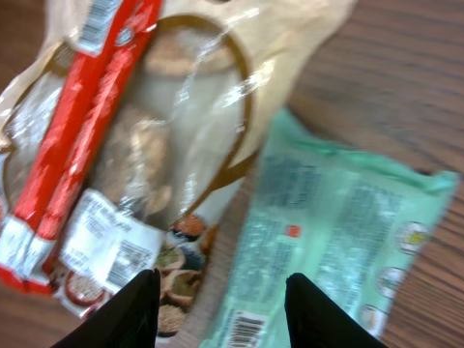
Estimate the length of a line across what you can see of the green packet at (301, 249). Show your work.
Real size ~ 6.5 cm
Edges: (243, 228), (398, 286)
Apparent size = sqrt((398 - 243)**2 + (286 - 228)**2) = 165 px
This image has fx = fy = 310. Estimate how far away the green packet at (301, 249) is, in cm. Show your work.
Distance = focal length * real size / apparent size = 310 * 6.5 / 165 = 12.2 cm
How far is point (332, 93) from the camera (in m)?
0.149
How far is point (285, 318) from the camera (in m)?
0.144
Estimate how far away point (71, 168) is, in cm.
13.8
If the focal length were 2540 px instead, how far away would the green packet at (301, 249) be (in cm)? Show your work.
Distance = focal length * real size / apparent size = 2540 * 6.5 / 165 = 100.1 cm
